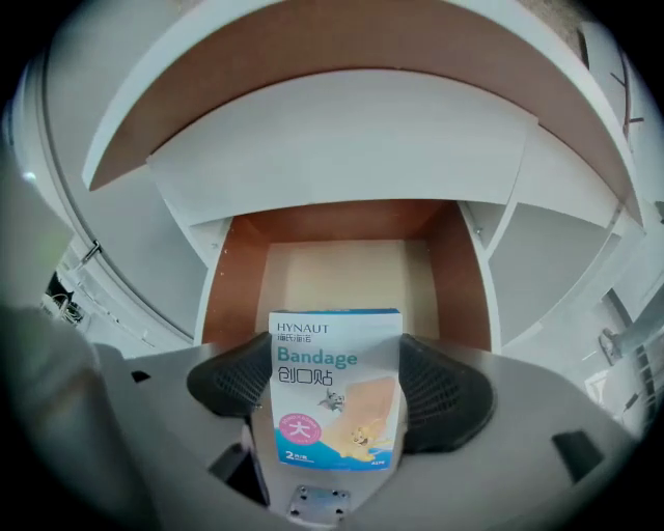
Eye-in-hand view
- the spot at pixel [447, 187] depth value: 9 centimetres.
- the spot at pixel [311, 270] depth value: 25 centimetres.
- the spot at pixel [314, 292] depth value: 24 centimetres.
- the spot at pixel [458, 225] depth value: 16 centimetres.
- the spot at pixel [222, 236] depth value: 17 centimetres.
